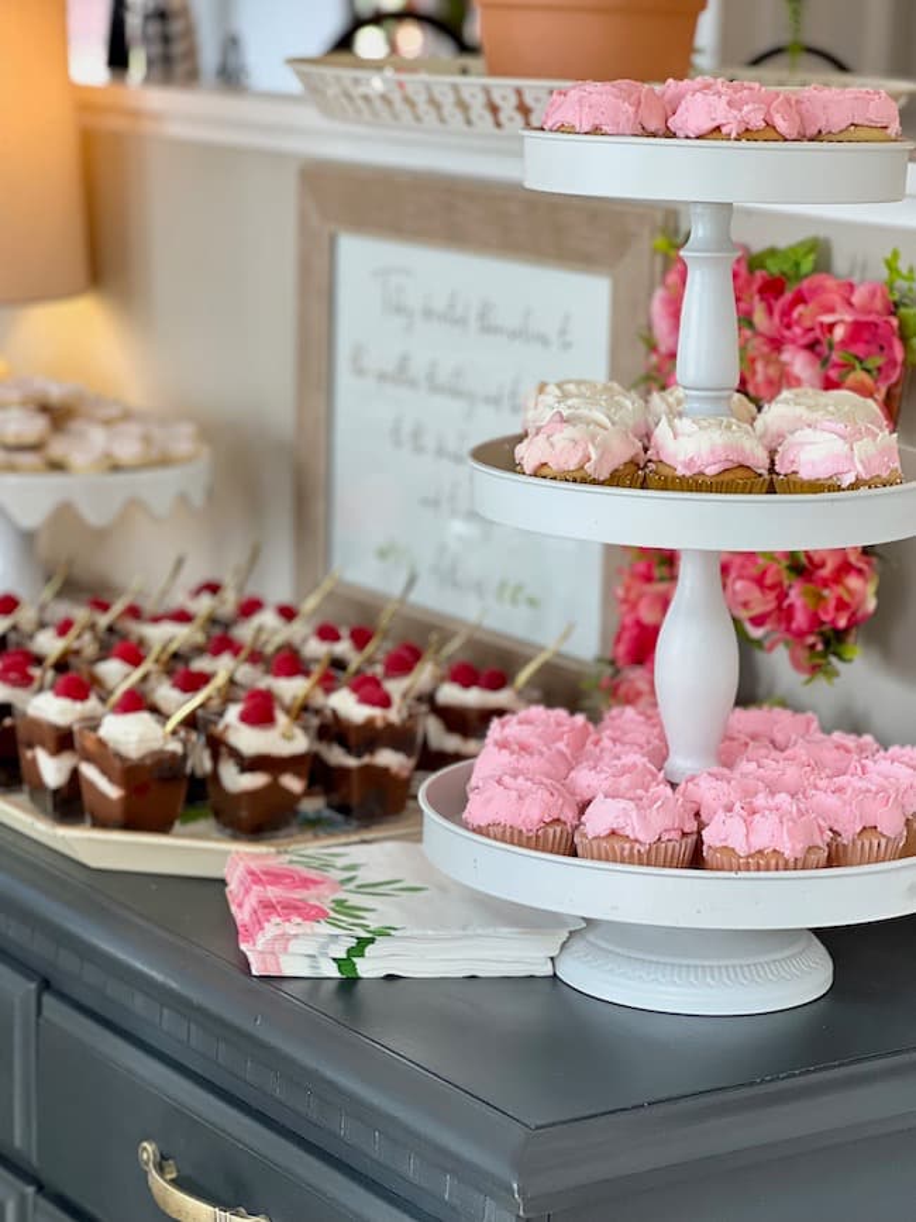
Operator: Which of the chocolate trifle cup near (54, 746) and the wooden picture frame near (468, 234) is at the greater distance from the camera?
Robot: the wooden picture frame
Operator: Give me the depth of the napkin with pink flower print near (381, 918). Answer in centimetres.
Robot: around 178.2 cm
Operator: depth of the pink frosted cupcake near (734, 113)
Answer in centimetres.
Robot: around 160.5 cm
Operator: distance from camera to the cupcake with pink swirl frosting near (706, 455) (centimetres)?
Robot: around 165.1 cm
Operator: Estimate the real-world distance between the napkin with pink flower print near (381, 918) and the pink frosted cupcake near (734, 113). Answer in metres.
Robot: around 0.483 m
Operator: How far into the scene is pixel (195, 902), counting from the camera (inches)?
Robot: around 74.6 in
